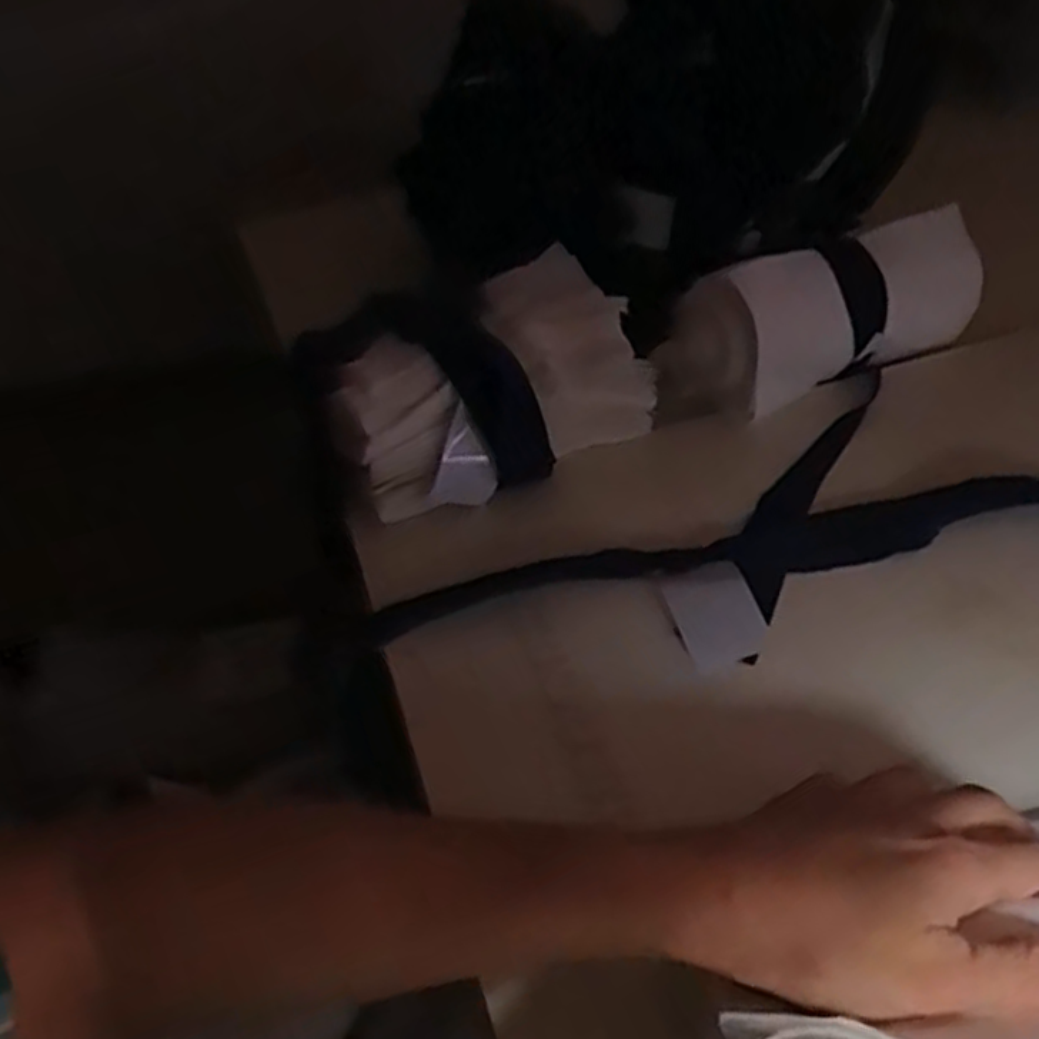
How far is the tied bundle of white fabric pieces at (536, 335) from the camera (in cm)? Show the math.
Opposite edges: (342, 433), (623, 308)
True size ≈ 18.9 cm
Size in the image = √((623 − 342)² + (433 − 308)²) = 308 px
Focal length ≈ 920 px
Distance from the camera = focal length × true size ÷ size in the image = 920 × 18.9 ÷ 308 = 56.5 cm
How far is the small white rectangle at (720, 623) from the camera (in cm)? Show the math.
Opposite edges: (695, 568), (738, 664)
True size ≈ 5.3 cm
Size in the image = √((738 − 695)² + (664 − 568)²) = 105 px
Distance from the camera = focal length × true size ÷ size in the image = 920 × 5.3 ÷ 105 = 46.4 cm
